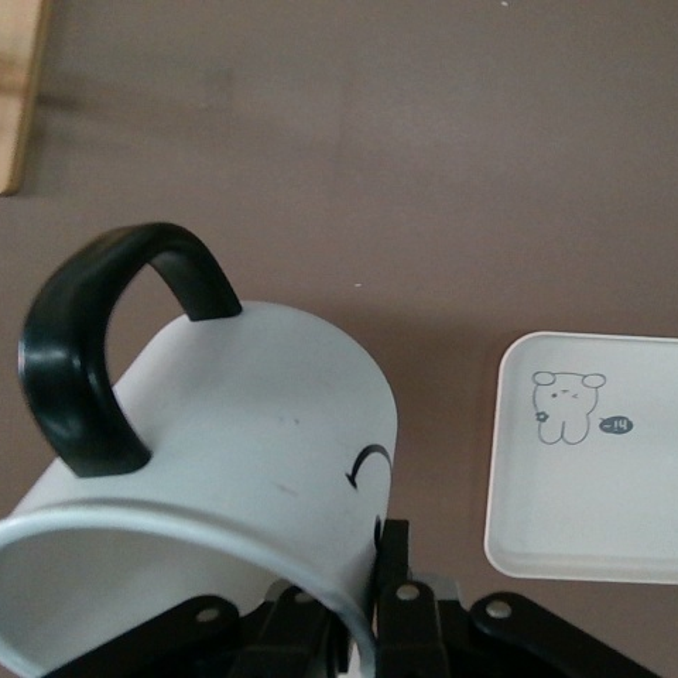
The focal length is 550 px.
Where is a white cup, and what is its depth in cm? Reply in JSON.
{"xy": [263, 413], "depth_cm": 12.0}
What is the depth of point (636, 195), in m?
0.412
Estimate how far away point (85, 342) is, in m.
0.092
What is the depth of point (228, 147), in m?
0.404
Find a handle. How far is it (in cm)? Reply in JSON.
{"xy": [65, 380], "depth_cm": 8.9}
